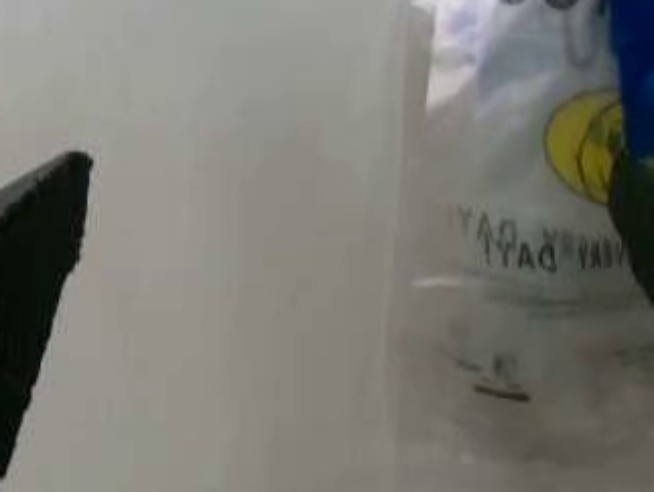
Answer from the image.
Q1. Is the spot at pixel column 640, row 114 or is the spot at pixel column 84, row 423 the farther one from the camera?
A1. the spot at pixel column 84, row 423

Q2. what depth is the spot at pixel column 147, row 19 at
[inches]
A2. 19.1 inches

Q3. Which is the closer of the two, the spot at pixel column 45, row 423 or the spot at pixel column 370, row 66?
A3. the spot at pixel column 370, row 66

